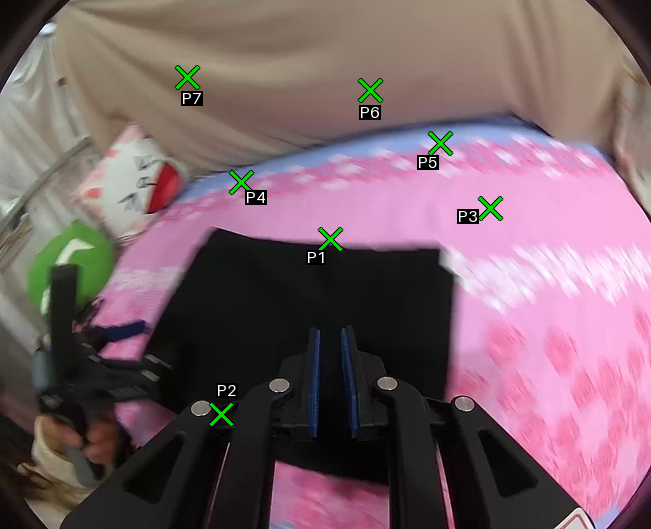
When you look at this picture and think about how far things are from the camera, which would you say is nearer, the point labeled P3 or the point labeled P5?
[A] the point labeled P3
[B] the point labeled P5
[A]
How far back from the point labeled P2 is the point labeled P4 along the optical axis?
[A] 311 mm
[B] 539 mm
[B]
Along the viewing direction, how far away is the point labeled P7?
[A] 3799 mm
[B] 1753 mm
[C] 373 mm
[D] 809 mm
[C]
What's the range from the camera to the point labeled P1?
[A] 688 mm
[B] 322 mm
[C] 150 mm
[B]
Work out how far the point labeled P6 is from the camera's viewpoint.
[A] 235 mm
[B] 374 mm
[B]
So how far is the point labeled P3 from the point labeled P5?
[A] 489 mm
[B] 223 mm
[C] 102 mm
[B]
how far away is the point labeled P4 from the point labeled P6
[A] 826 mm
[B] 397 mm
[B]
